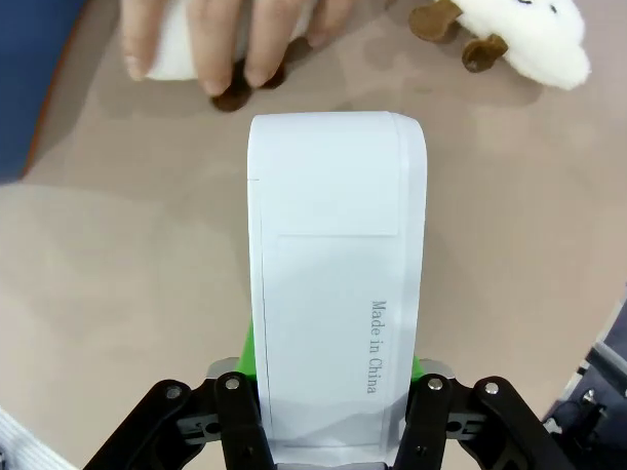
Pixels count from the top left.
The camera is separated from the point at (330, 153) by 8.6 cm.
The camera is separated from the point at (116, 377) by 22.5 cm.
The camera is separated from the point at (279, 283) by 9.2 cm.
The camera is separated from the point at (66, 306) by 21.9 cm.
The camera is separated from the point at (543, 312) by 19.2 cm.
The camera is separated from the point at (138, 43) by 13.8 cm.
